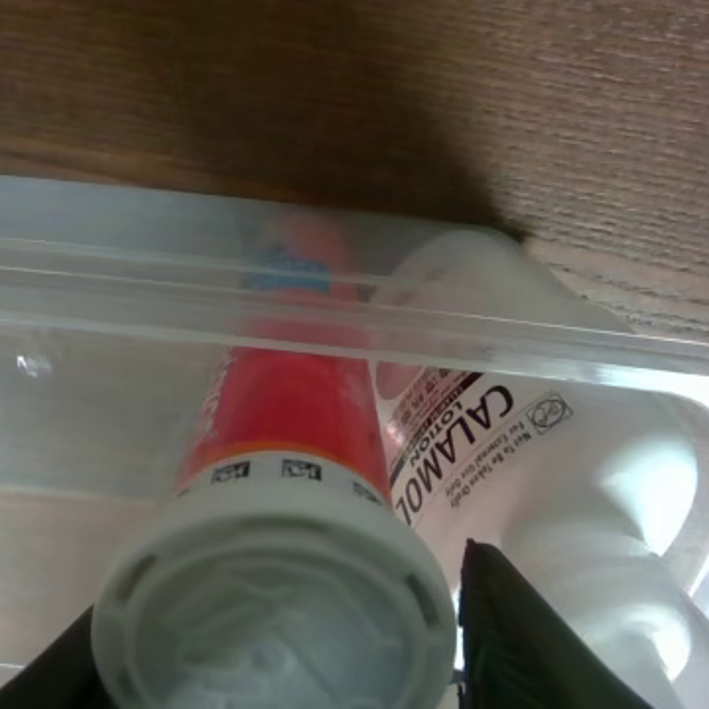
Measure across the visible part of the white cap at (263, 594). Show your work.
True size ≈ 3.2 cm
Endpoints: (101, 594), (448, 594)
Size in the image = 448 - 101 = 347 px
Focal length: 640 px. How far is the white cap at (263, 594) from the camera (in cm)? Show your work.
Distance from the camera = focal length × true size / size in the image = 640 × 3.2 / 347 = 5.9 cm
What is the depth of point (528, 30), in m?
0.160
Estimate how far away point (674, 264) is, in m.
0.185
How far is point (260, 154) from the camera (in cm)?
17.7
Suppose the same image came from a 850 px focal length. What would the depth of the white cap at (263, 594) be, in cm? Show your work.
Distance from the camera = focal length × true size / size in the image = 850 × 3.2 / 347 = 7.8 cm
